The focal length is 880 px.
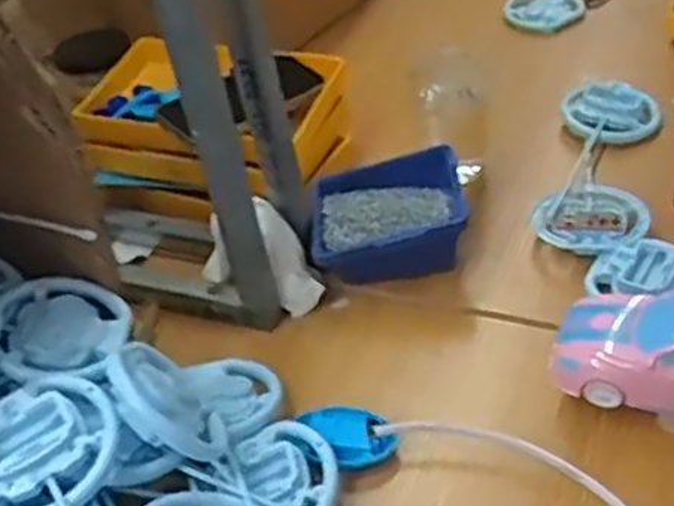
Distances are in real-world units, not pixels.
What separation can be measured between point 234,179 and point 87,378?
0.185 m

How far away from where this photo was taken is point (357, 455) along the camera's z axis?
0.630 metres

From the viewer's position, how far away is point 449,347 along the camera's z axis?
0.752 m

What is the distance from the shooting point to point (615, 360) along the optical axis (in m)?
0.590

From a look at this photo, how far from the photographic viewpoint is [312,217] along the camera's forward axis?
76.1 cm

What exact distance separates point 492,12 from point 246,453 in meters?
0.942

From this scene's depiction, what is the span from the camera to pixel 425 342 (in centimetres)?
75.7

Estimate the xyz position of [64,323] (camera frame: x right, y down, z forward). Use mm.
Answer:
(-193, 50, 639)

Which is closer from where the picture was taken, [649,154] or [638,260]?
[638,260]

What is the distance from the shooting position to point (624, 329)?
0.607 meters

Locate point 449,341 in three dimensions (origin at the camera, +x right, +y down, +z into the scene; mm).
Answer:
(97, 75, 749)

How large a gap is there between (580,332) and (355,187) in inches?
10.59

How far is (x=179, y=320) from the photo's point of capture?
0.783 m

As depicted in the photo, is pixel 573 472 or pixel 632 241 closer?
pixel 573 472

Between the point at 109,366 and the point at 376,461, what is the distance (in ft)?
0.656

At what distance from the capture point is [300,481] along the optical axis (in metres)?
0.602

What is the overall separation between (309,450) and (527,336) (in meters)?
0.212

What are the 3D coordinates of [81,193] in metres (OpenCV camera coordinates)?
(-0.174, -0.041, 0.617)

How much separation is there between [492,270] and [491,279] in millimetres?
12

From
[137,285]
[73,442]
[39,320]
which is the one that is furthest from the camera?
[137,285]

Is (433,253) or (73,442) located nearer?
(73,442)

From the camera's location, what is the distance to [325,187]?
31.59 inches

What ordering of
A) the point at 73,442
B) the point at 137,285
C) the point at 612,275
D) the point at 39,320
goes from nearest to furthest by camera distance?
the point at 73,442 < the point at 39,320 < the point at 612,275 < the point at 137,285
